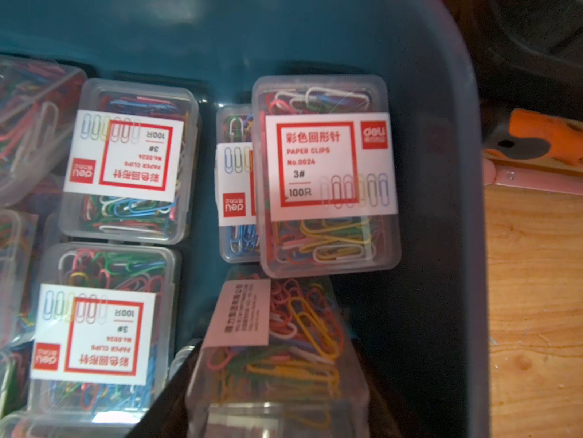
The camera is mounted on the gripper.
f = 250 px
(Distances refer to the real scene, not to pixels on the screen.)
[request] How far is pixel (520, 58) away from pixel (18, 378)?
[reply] 266mm
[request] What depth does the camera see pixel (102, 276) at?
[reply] 102mm
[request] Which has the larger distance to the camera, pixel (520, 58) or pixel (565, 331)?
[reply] pixel (565, 331)
